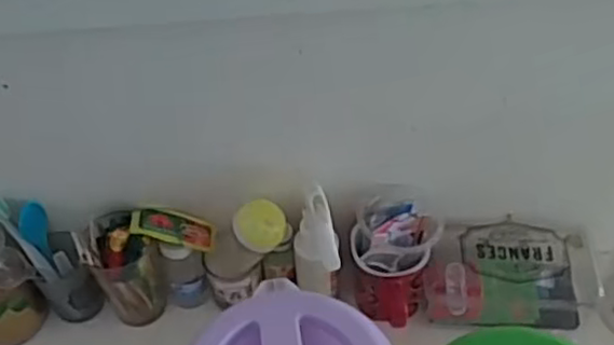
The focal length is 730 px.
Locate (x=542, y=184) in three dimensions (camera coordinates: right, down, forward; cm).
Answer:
(22.3, 1.2, 70.3)

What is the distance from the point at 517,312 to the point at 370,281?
0.445 ft

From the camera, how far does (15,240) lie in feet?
2.069

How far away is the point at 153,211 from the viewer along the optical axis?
24.95 inches

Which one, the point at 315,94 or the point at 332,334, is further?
the point at 315,94

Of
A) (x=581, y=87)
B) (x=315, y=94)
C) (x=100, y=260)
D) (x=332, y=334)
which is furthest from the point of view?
(x=315, y=94)

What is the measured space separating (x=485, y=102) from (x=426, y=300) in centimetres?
20.7

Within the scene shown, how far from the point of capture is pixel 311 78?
0.769 m

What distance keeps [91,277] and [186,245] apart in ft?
0.307

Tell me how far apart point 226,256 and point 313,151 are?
0.184 metres

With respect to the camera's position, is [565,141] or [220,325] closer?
[220,325]

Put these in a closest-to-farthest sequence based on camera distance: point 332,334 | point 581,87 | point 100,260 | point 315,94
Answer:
point 332,334, point 100,260, point 581,87, point 315,94

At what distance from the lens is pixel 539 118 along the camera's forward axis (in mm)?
702

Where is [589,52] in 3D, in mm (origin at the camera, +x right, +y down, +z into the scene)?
(253, -108, 668)

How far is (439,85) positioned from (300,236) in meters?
0.237

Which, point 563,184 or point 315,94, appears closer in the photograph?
point 563,184

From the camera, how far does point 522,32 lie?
70.1 cm

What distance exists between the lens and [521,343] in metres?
0.490

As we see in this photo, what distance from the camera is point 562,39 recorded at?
0.681 m

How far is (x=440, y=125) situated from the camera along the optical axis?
75.0cm

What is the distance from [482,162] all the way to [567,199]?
8.9cm

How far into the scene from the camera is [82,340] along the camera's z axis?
67.7 cm

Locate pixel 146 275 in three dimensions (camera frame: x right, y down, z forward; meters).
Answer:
(-0.144, 0.092, 0.644)
